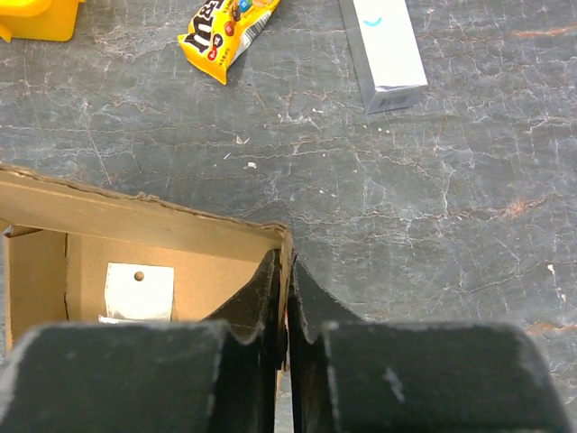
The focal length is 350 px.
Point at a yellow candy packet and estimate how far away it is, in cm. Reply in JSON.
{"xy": [225, 32], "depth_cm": 29.3}
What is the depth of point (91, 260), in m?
0.265
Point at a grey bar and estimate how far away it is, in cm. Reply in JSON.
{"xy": [388, 50], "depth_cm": 28.3}
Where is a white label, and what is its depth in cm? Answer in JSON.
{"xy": [140, 290], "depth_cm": 26.6}
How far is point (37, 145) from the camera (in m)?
0.308
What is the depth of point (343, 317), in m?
0.081
